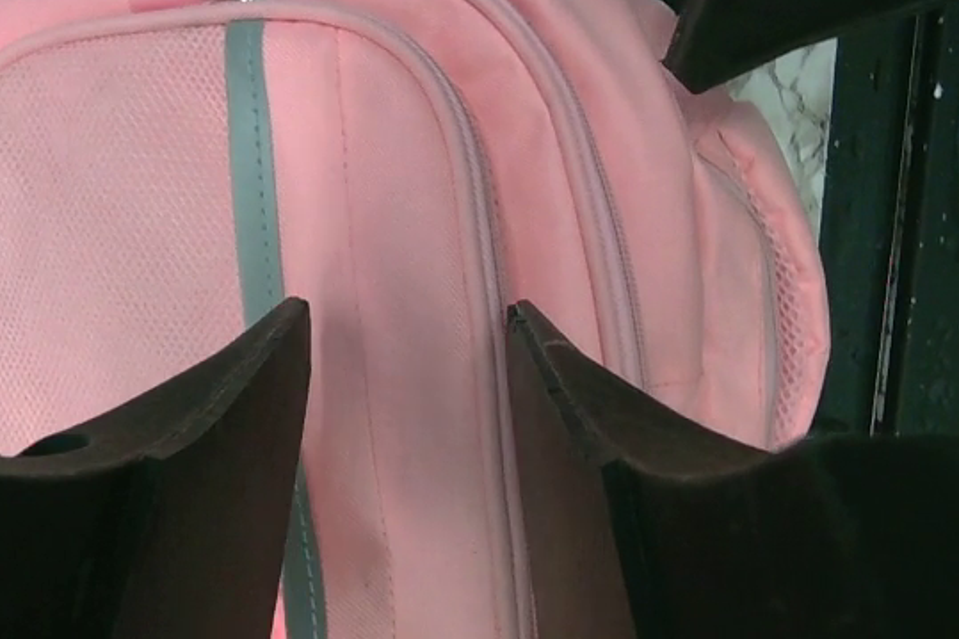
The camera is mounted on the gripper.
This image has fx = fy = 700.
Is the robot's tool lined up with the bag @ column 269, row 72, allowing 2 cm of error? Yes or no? no
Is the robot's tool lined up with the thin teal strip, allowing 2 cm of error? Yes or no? no
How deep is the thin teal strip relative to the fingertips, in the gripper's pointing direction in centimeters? 4.5
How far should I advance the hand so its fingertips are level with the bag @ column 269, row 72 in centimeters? 5.2
